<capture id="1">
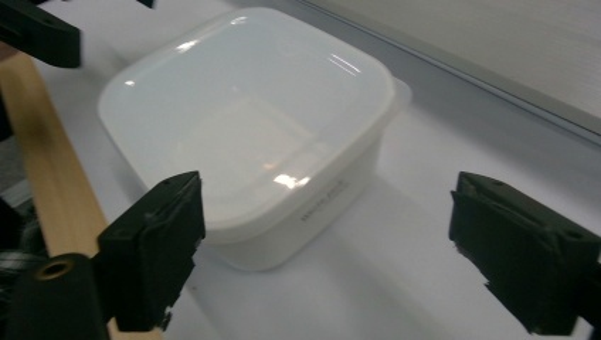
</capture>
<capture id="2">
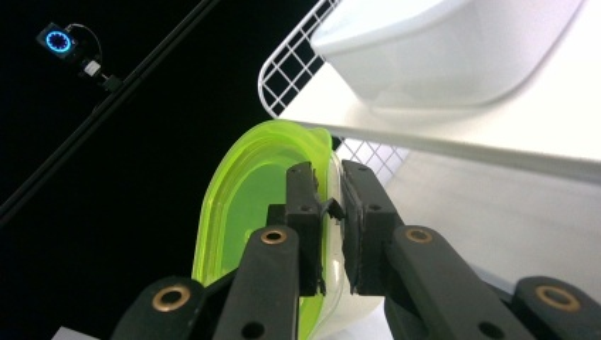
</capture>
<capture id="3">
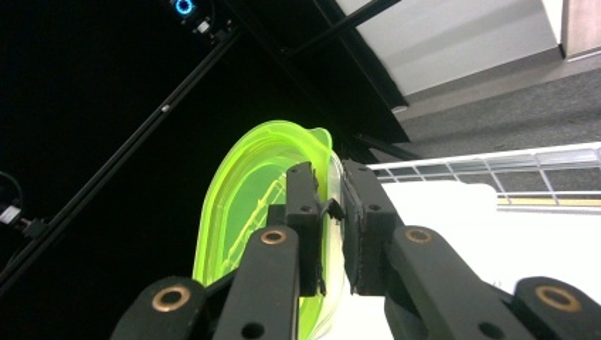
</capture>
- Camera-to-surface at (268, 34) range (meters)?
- I'd estimate 1.238 meters.
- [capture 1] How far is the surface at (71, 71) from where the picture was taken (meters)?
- Approximately 0.282 meters.
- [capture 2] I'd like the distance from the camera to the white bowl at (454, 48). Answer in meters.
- I'd estimate 0.133 meters.
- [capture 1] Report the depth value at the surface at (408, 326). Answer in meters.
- About 0.140 meters.
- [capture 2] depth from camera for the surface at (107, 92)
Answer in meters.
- Depth: 0.944 meters.
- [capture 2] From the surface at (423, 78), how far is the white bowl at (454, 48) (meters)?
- Roughly 0.027 meters in a straight line.
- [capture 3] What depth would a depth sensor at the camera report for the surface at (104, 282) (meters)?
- Maybe 0.957 meters.
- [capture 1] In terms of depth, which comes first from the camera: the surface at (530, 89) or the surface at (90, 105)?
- The surface at (530, 89) is nearer.
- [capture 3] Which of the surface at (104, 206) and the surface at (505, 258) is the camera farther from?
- The farther one is the surface at (104, 206).
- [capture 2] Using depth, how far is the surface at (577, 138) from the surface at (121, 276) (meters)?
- Somewhere around 1.277 meters.
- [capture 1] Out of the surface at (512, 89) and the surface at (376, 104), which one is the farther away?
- The surface at (512, 89) is further.
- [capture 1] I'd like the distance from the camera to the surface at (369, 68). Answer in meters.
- Approximately 0.142 meters.
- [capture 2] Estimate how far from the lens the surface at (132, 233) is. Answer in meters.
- Somewhere near 1.070 meters.
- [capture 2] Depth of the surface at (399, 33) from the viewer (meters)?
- Somewhere near 0.141 meters.
